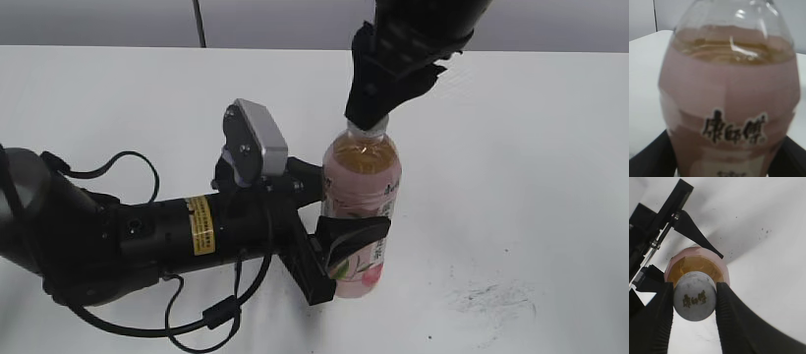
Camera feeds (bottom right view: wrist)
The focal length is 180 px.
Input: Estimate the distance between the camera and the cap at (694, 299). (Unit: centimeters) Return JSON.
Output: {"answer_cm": 10.9}
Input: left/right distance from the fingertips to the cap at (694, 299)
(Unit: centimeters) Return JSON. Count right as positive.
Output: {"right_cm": -0.1}
